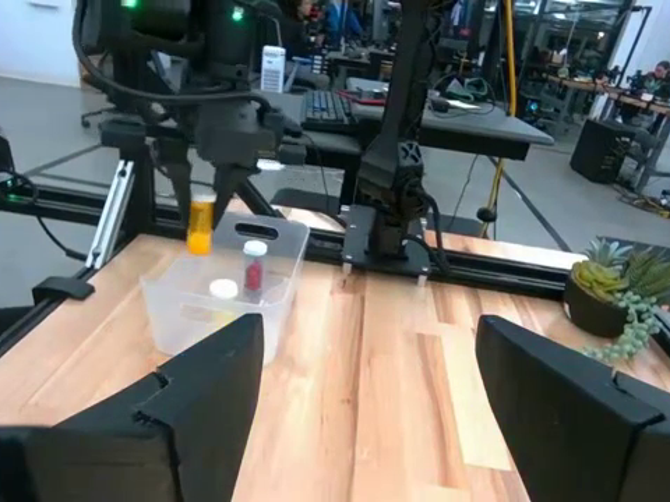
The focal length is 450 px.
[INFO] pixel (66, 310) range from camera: 48.6 cm
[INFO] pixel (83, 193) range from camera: 71.3 cm
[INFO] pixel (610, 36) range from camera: 433.4 cm
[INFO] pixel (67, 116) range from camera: 399.3 cm
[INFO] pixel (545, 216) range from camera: 332.5 cm
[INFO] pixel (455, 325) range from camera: 55.9 cm
